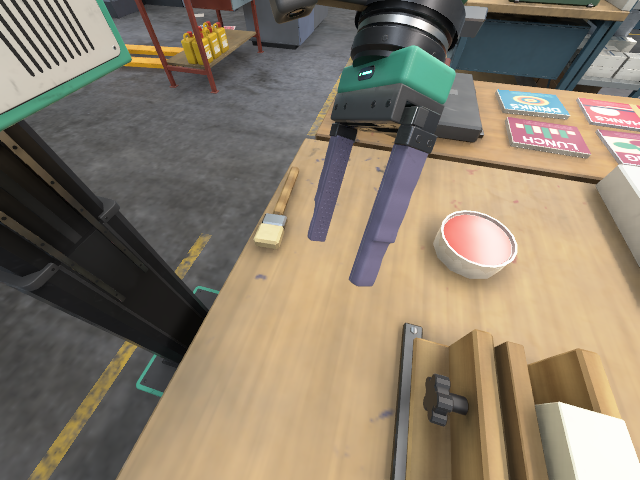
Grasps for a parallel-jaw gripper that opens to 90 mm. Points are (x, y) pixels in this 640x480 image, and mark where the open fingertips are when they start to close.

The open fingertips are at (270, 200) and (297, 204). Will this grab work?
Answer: Yes

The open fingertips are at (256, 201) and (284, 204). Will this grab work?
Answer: No

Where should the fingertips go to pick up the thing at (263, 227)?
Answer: [[273, 203], [293, 206]]

